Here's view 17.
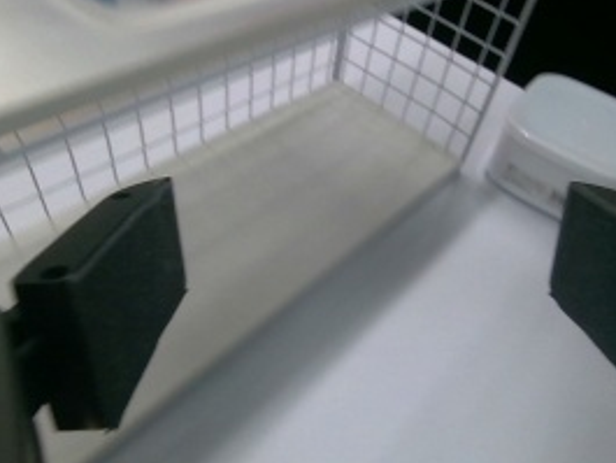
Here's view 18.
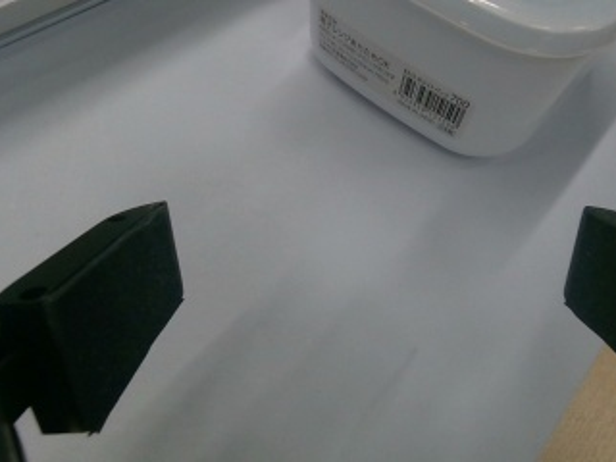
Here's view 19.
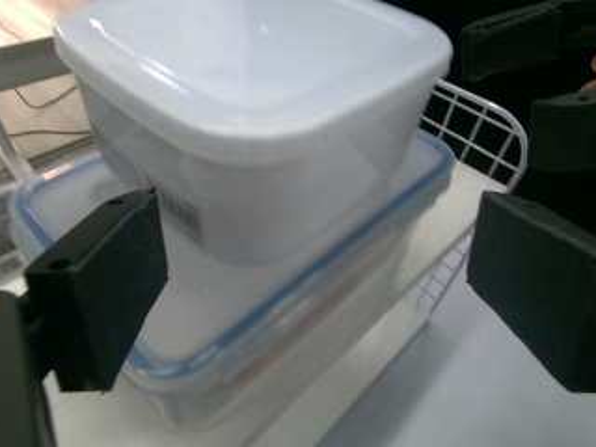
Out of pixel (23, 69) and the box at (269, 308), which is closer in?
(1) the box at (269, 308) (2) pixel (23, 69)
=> 1
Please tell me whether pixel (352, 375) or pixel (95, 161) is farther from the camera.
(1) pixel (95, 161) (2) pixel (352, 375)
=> 2
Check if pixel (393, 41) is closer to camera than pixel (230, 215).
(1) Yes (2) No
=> 2
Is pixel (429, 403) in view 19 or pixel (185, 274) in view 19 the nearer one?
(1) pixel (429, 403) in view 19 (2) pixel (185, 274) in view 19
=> 2
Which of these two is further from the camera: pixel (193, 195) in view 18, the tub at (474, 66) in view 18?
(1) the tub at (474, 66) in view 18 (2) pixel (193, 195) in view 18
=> 2
